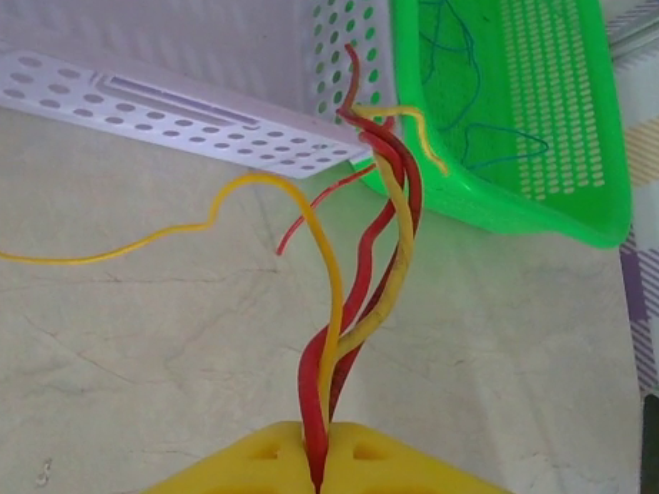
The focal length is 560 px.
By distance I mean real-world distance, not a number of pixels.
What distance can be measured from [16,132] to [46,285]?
0.074 metres

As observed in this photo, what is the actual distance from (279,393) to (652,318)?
22.52 inches

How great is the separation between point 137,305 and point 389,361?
0.583 feet

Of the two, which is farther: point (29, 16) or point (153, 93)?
point (29, 16)

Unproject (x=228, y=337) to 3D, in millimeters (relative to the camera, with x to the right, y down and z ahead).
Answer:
(-56, 49, 307)

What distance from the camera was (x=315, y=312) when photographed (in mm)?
349

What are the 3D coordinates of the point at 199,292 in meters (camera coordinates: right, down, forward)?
(-0.070, 0.025, 0.302)

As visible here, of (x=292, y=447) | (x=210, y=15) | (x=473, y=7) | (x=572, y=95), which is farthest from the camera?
(x=473, y=7)

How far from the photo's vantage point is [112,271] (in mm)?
273

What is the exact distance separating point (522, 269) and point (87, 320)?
38.6 centimetres

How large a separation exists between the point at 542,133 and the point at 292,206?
28.0 centimetres

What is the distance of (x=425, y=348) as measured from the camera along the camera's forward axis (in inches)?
16.02

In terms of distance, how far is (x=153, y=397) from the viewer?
273mm

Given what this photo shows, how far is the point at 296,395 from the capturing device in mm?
326

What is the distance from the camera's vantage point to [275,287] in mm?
335

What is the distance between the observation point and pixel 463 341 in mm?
437

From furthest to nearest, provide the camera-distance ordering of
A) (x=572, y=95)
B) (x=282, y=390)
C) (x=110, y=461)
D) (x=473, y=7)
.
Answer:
(x=473, y=7)
(x=572, y=95)
(x=282, y=390)
(x=110, y=461)

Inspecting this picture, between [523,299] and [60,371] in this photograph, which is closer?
[60,371]

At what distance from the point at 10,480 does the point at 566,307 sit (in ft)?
1.608

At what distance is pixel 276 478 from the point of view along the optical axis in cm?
7.2

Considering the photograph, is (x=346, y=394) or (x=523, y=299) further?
(x=523, y=299)

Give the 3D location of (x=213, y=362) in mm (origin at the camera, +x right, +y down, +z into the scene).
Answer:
(-62, 62, 298)

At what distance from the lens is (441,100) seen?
483mm
